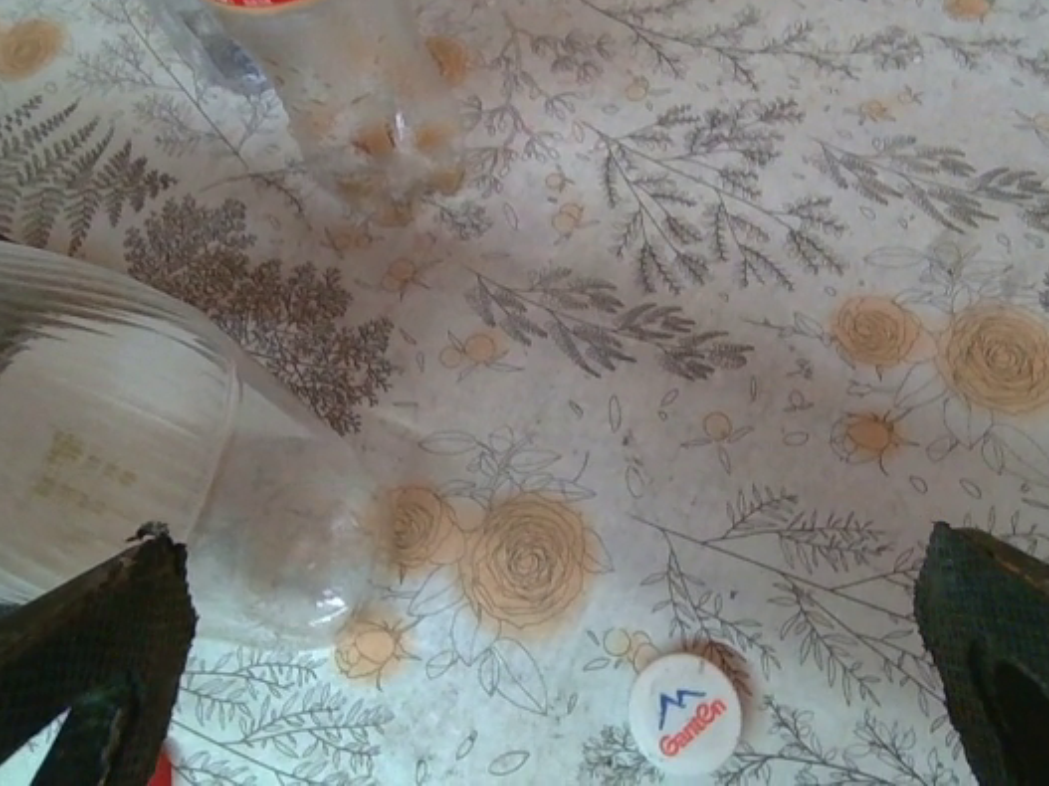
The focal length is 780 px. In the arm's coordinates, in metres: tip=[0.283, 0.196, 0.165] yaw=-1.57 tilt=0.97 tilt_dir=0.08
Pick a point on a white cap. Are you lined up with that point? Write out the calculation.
White cap: pixel (685, 707)
Where the gripper would land, going straight down: (617, 669)
Error right in the picture ≈ 0.020 m
Error up in the picture ≈ -0.011 m
Picture right, in the arm's axes = (cos(yaw), sin(yaw)) = (cos(-1.57), sin(-1.57)) = (0.001, -1.000)
Picture up, in the arm's axes = (-sin(yaw), cos(yaw)) = (1.000, 0.001)
Move = error right * picture right + error up * picture up = 0.020 * (0.001, -1.000) + (-0.011) * (1.000, 0.001) = (-0.011, -0.020) m
New position = tip + move = (0.283, 0.196) + (-0.011, -0.020) = (0.272, 0.176) m
Length of the move = sqrt((-0.011)^2 + (-0.020)^2) = 0.023 m
Lined up (within 0.02 m)? 0.023 >= 0.02, so no
